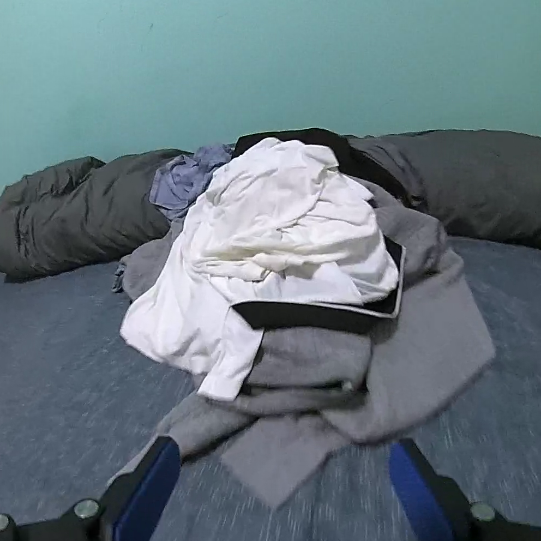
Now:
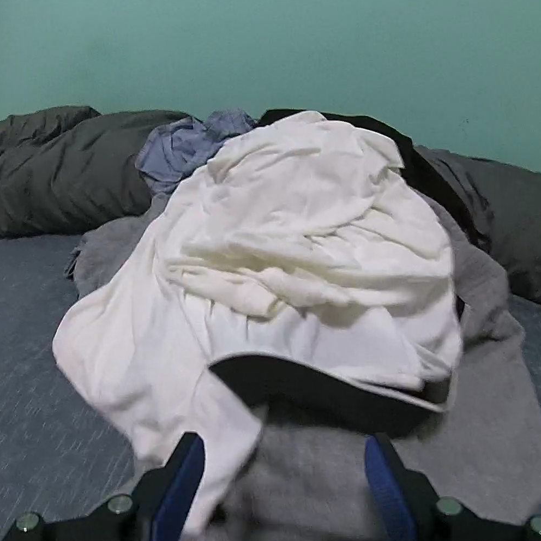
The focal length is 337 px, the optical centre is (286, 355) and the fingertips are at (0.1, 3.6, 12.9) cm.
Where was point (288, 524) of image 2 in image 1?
[288, 385]
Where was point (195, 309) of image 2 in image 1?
[219, 282]
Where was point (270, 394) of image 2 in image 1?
[266, 316]
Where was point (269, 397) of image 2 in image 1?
[266, 318]
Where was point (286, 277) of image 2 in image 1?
[267, 257]
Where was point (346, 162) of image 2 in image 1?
[296, 174]
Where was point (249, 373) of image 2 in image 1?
[251, 310]
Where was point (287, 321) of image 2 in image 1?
[272, 280]
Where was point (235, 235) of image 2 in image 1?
[234, 240]
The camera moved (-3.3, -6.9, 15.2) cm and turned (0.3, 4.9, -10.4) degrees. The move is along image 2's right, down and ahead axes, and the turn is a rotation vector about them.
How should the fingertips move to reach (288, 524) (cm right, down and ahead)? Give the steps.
In image 1: (288, 385)
Lens distortion: too large to triangulate
Depth ~ 17.8 cm
Right of the camera ~ 0.2 cm
Down from the camera ~ 9.8 cm
Offset = (right, down, depth) - fingertips = (0.2, 9.8, 17.8) - (0.1, 3.6, 12.9) = (0.1, 6.2, 4.9) cm
Is that point where the fingertips would close? no
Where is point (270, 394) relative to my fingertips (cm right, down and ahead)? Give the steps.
In image 1: (266, 316)
Lens distortion: small
With the camera's turn undone = (266, 316) rotated by (-0.3, -4.9, 10.4) degrees = (244, 312)
Disparity in y = 312 - 394 = -82 px
Pixels from centre = 312 - 355 = -43 px
Depth = (focal length * move down - pixels from centre * move ahead) / disparity = (337 * (-6.9) - (-43) * 15.2) / (-82) = (-2325.3 - (-653.6)) / (-82) = -1671.7 / (-82) = 20.4 cm
Right of the camera = (x - centre x) * depth / focal length = (270 - 286) * 20.4 / 337 = -1.0 cm
Down from the camera = (y - centre y) * depth / focal length = (394 - 355) * 20.4 / 337 = 2.4 cm
Offset = (right, down, depth) - fingertips = (-1.0, 2.4, 20.4) - (0.1, 3.6, 12.9) = (-1.1, -1.2, 7.5) cm
Is that point where the fingertips would close? no
